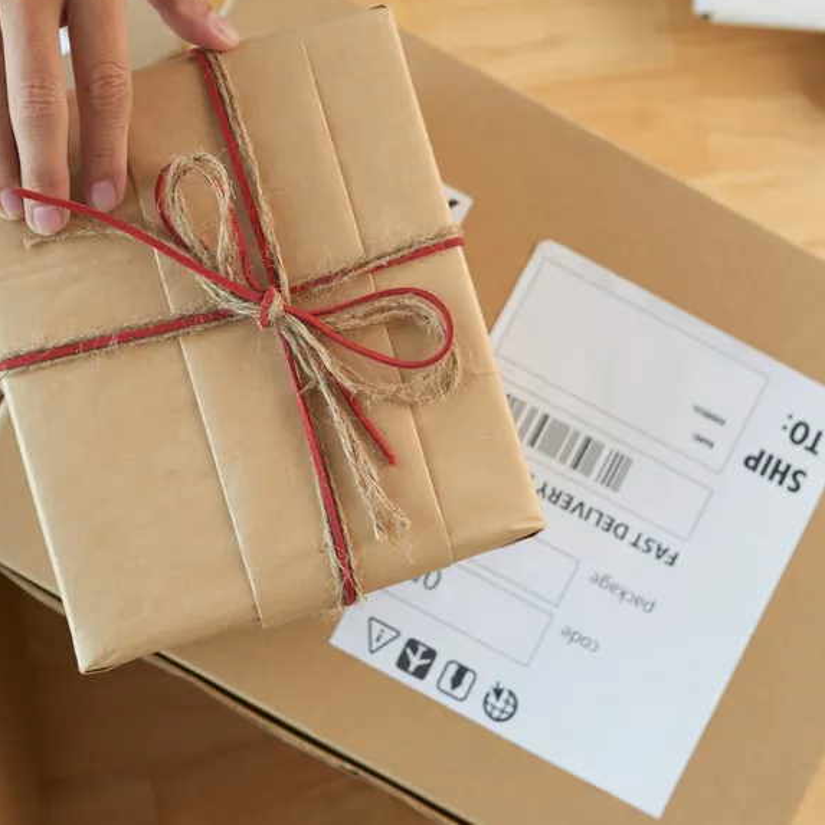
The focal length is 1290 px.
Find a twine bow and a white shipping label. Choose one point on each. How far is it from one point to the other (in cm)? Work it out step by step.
Twine bow: pixel (280, 316), depth ≈ 45.9 cm
White shipping label: pixel (618, 533), depth ≈ 58.0 cm
Offset across the image ≈ 17.2 cm
Depth offset = 58.0 − 45.9 = 12.1 cm
Straight-line distance = √(offset across the image² + depth offset²) = √(17.2² + 12.1²) = 21.0 cm
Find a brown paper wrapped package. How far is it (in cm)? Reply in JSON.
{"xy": [221, 400], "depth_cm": 47.7}
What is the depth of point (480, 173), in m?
0.592
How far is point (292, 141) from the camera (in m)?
0.490
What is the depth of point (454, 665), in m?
0.566
